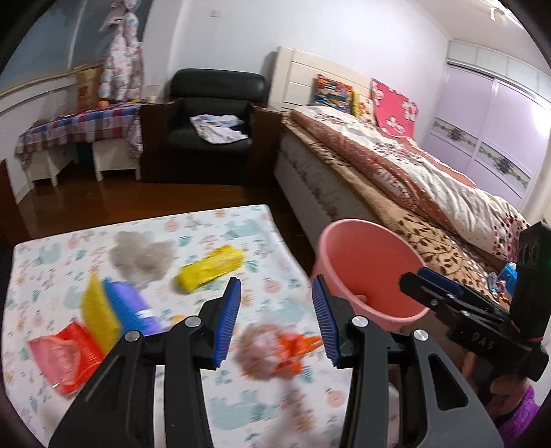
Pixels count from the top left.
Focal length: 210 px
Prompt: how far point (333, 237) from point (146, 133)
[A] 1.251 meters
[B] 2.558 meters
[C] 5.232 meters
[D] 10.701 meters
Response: A

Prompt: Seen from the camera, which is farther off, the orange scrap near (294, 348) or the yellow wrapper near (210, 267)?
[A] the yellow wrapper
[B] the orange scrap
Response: A

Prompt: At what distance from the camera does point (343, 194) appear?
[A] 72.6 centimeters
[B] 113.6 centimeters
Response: A

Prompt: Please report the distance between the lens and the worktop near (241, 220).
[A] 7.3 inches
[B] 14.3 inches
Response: B

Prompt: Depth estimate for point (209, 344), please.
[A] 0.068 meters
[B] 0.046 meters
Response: A

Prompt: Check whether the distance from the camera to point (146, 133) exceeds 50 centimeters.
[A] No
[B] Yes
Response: B

